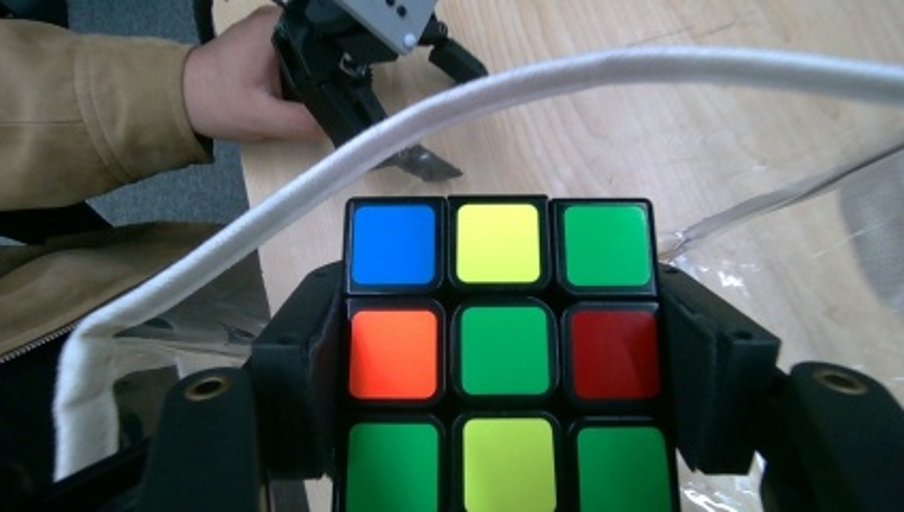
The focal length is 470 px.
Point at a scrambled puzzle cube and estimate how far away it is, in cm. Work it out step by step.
Pixel: (502, 353)
Opposite edges: (342, 354), (662, 354)
Apparent span = 662 - 342 = 320 px
True span ≈ 5.4 cm
Depth = focal length × true span / apparent span = 470 × 5.4 / 320 = 7.9 cm
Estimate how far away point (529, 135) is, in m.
0.329
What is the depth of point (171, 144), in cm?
30.3
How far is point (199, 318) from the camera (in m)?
0.376
